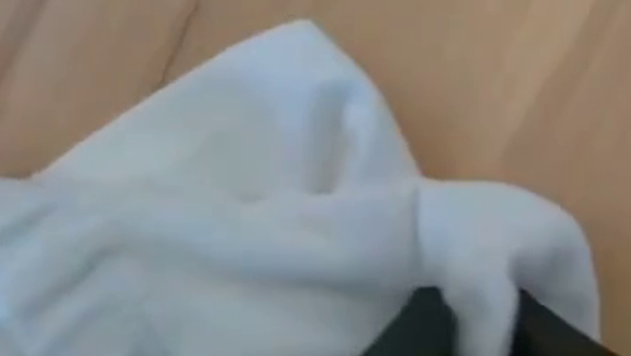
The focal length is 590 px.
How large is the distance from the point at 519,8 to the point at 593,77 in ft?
0.071

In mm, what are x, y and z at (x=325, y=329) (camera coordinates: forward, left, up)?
(109, -2, -28)

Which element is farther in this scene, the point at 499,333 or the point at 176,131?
the point at 176,131

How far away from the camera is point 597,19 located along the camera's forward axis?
0.119 metres

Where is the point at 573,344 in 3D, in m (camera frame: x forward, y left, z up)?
(0.074, -0.035, -0.023)

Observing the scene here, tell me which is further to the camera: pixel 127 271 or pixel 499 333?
pixel 127 271

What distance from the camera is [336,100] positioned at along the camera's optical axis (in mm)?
114

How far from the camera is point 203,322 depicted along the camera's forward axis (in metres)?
0.113

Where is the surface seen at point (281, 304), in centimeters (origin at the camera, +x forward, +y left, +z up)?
(11.1, 0.6, -2.4)

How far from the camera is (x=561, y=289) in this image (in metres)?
0.098

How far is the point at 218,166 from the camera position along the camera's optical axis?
0.118 m

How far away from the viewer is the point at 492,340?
0.086 m

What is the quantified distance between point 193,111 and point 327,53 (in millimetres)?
28

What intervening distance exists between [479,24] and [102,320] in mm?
96

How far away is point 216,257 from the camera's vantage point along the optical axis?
4.47 inches

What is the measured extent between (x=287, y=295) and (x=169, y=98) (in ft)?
0.146

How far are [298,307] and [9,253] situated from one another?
0.183 ft

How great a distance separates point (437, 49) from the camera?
0.411 ft

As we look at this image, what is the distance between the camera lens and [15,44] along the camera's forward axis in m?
0.145

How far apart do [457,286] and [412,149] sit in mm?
40
